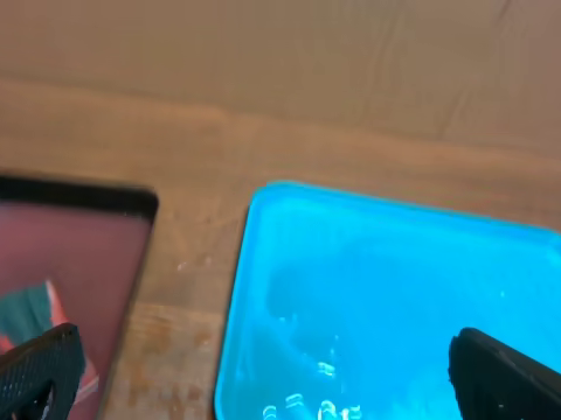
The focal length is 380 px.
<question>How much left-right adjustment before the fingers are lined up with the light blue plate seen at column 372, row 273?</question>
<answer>Around 11.1cm right.</answer>
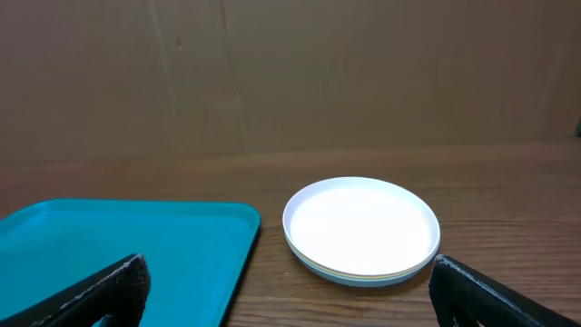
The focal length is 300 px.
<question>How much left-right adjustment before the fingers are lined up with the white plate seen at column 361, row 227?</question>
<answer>Around 9.4cm right.</answer>
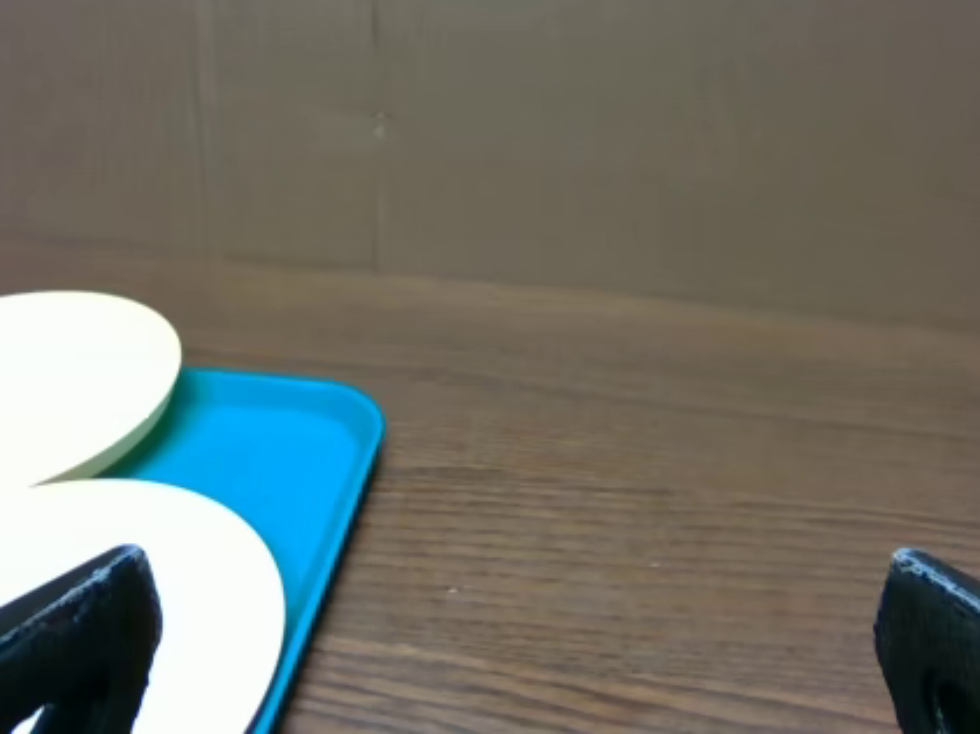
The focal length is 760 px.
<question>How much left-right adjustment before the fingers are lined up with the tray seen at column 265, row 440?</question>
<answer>Around 13.8cm left.</answer>
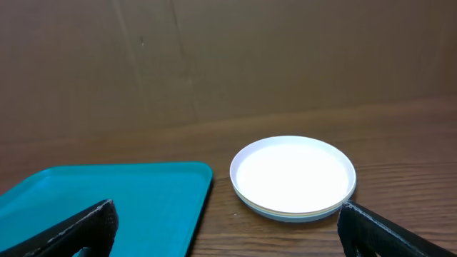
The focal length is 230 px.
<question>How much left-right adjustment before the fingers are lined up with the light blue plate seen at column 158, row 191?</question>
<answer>Around 12.2cm left.</answer>
